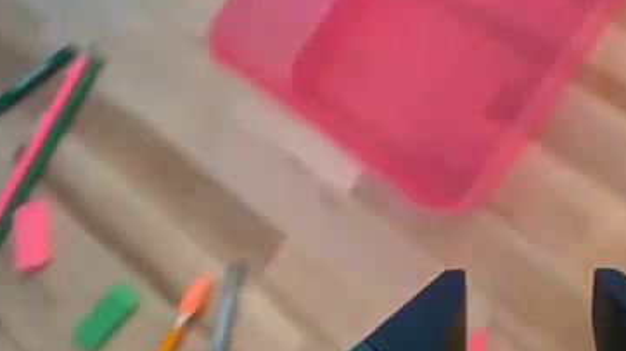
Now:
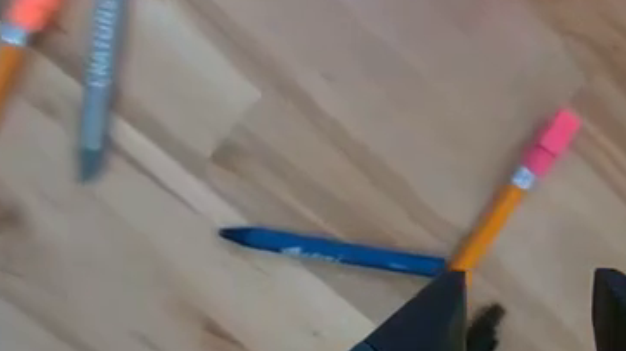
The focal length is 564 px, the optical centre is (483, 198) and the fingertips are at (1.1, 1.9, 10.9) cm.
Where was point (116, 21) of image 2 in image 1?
[230, 307]
